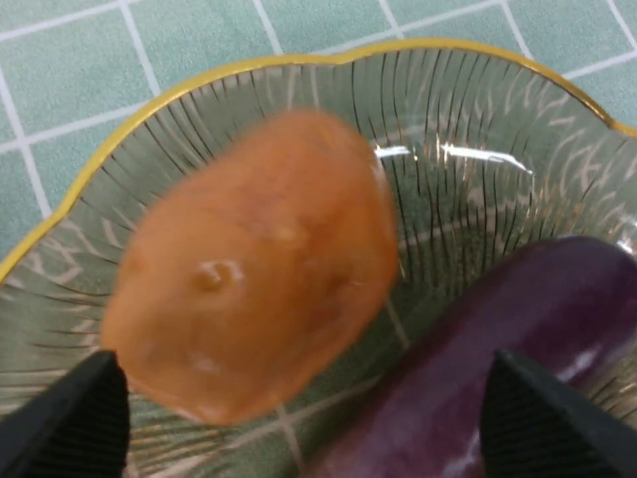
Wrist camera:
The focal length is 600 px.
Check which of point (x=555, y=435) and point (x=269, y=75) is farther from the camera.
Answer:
point (x=269, y=75)
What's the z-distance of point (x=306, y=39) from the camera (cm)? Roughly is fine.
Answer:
24 cm
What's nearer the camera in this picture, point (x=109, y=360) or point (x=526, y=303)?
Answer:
point (x=109, y=360)
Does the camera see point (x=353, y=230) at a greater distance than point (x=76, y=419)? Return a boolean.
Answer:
true
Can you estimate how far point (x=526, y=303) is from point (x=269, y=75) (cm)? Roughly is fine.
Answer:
11 cm
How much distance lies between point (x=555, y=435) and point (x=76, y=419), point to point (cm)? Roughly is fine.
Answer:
7 cm
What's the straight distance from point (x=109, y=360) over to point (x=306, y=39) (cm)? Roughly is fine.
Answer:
17 cm
